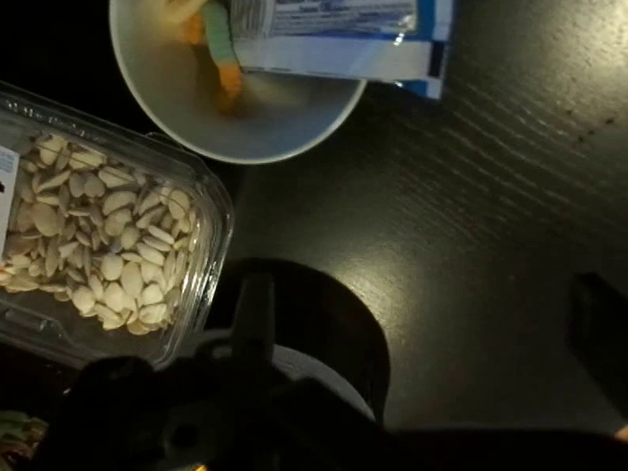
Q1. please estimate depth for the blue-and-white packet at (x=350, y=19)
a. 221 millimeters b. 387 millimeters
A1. a

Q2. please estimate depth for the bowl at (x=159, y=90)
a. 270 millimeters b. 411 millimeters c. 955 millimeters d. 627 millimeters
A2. a

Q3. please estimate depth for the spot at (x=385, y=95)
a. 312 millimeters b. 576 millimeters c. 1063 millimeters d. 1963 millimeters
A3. a

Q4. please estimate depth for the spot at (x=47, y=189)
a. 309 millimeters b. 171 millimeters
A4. a

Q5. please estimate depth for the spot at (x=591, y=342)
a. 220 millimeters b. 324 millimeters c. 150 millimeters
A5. c

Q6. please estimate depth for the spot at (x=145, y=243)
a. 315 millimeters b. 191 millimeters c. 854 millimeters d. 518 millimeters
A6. a

